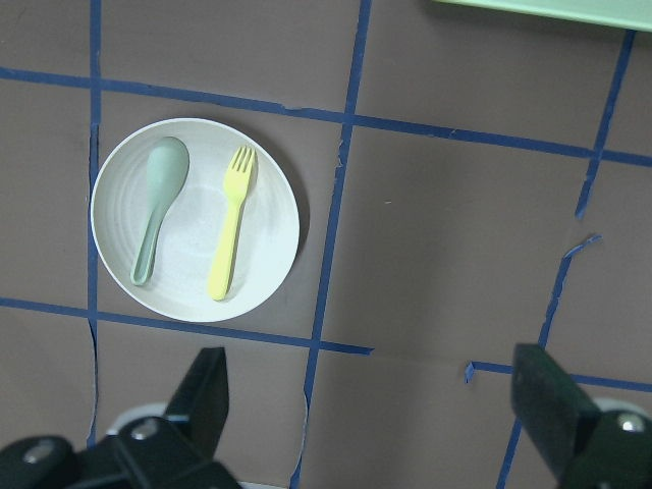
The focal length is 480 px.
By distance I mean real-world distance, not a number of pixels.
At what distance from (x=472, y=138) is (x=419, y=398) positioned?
0.929 feet

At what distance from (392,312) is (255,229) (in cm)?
16.6

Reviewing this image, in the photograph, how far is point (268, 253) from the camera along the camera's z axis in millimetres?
478

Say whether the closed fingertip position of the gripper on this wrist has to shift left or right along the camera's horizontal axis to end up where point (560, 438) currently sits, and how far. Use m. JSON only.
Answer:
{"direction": "right", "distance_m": 0.043}

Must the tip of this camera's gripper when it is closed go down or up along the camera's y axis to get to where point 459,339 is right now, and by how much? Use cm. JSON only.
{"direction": "down", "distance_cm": 6.4}

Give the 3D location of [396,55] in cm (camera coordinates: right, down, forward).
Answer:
(5.7, -17.0, 43.2)

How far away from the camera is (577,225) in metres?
0.471

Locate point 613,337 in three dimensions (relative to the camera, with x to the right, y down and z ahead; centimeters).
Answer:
(29.6, 10.1, 50.3)

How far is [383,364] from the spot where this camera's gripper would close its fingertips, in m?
0.369

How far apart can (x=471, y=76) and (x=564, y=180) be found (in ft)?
0.447

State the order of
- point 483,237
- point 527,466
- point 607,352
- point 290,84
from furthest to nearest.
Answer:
point 527,466
point 607,352
point 483,237
point 290,84

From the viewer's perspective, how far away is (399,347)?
0.508 metres

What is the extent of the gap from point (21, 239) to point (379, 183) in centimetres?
36.7

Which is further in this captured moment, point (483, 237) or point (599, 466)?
point (483, 237)

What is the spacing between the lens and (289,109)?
1.467 ft

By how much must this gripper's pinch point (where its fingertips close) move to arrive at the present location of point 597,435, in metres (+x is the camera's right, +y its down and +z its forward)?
(0.043, 0.001, -0.062)

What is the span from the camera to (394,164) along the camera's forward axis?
458 mm

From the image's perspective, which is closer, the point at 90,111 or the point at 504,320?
the point at 90,111

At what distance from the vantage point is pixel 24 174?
46.7 centimetres

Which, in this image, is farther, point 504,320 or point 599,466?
point 504,320

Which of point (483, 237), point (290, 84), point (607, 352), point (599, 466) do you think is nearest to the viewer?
point (599, 466)

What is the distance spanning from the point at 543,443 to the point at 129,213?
0.441 metres

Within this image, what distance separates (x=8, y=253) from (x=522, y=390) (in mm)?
525

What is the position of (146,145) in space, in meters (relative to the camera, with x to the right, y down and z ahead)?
(-0.180, -0.093, 0.455)

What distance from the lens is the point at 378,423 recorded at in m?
0.533

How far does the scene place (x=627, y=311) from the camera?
49.5 cm

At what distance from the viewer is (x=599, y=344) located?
0.505 metres
